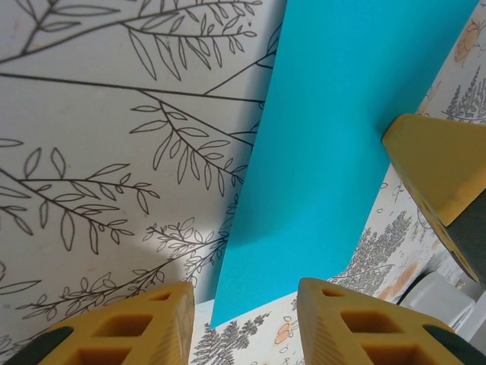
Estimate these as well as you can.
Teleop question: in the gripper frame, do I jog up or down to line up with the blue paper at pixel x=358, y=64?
up
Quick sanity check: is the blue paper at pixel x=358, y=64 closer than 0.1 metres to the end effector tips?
yes
